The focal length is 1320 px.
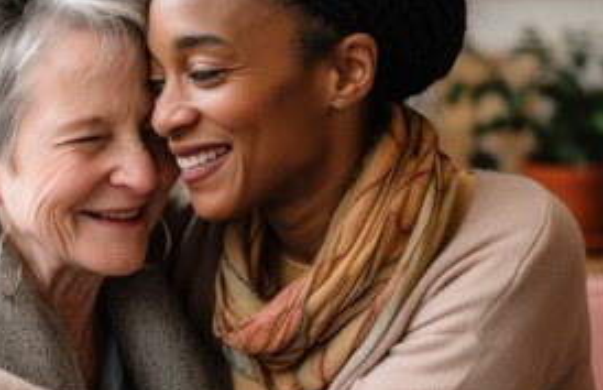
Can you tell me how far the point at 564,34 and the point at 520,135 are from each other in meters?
0.25

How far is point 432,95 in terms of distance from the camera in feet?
5.25

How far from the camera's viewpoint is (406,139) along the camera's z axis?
4.72 feet

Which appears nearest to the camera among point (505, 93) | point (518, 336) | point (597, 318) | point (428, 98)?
point (518, 336)

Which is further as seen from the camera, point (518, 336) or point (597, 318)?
point (597, 318)

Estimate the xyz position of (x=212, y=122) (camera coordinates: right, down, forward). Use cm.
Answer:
(-9, -7, 134)

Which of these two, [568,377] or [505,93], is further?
[505,93]

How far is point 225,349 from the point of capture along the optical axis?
5.07 feet

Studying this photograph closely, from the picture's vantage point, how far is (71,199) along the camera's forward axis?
4.63ft

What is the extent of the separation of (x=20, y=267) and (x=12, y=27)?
0.89 ft

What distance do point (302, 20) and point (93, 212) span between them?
32cm

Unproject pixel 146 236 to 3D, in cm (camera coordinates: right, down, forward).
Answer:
(-17, 5, 147)

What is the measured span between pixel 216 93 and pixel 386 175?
0.20 m

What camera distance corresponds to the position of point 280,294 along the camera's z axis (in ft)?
4.65

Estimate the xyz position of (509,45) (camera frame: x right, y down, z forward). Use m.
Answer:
(0.45, -0.32, 2.90)

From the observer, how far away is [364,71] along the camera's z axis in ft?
4.49

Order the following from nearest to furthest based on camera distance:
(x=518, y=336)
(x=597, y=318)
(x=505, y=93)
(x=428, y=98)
(x=518, y=336)
(x=428, y=98)
(x=597, y=318)
(x=505, y=93)

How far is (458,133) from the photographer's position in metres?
2.80

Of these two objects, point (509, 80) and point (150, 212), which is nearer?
point (150, 212)

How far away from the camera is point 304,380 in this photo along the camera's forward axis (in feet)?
4.71

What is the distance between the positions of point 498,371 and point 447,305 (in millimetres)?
81

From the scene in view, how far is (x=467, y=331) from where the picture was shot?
1302mm

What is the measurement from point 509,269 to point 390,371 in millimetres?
154
